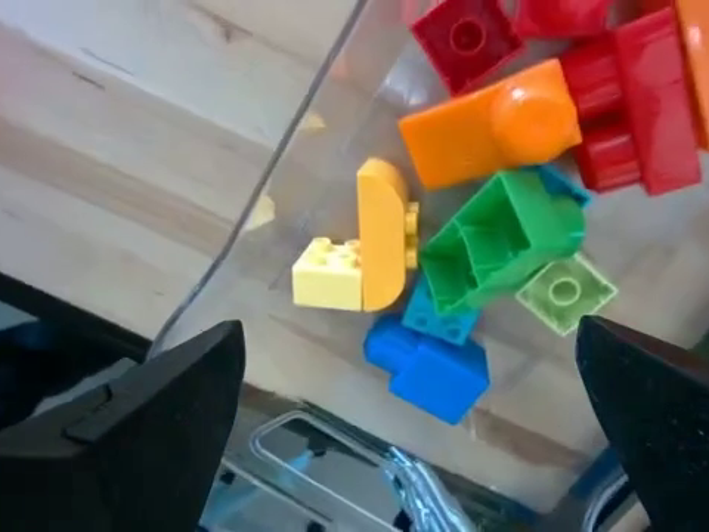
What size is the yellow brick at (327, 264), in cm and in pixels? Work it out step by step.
Real span ≈ 3.4 cm
Edges: (327, 238), (327, 308)
Span in pixels = 308 − 238 = 70 px
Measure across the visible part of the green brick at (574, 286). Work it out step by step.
Real span ≈ 3.2 cm
Edges: (540, 320), (593, 268)
Span in pixels = √((593 − 540)² + (320 − 268)²) = 74 px
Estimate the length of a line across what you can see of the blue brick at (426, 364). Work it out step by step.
Real span ≈ 6.1 cm
Edges: (367, 332), (482, 394)
Span in pixels = √((482 − 367)² + (394 − 332)²) = 131 px
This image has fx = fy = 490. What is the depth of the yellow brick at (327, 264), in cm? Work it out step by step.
Depth = focal length × real span ÷ span in pixels = 490 × 3.4 ÷ 70 = 23.8 cm
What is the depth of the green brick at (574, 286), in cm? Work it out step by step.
Depth = focal length × real span ÷ span in pixels = 490 × 3.2 ÷ 74 = 21.2 cm
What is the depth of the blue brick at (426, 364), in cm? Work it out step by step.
Depth = focal length × real span ÷ span in pixels = 490 × 6.1 ÷ 131 = 22.8 cm
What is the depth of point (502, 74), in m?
0.197
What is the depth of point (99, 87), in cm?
23.3
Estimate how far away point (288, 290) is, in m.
0.263
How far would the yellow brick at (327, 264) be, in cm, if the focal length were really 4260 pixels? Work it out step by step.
Depth = focal length × real span ÷ span in pixels = 4260 × 3.4 ÷ 70 = 206.9 cm
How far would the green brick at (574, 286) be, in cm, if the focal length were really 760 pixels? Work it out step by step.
Depth = focal length × real span ÷ span in pixels = 760 × 3.2 ÷ 74 = 32.9 cm
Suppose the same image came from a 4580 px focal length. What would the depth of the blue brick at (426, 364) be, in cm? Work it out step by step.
Depth = focal length × real span ÷ span in pixels = 4580 × 6.1 ÷ 131 = 213.3 cm
